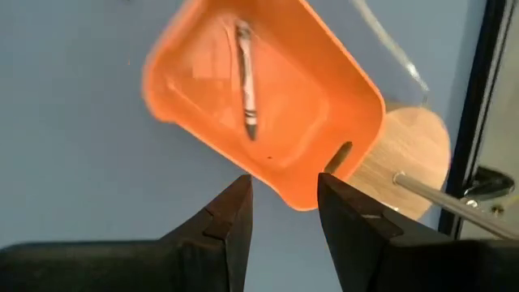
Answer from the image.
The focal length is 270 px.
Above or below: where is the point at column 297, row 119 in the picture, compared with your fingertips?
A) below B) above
B
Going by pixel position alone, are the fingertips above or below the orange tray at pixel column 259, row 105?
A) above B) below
B
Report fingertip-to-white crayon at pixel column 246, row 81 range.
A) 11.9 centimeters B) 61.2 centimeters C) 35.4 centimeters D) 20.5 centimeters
A
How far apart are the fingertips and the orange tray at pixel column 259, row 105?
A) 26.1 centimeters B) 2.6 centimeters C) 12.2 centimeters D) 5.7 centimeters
C
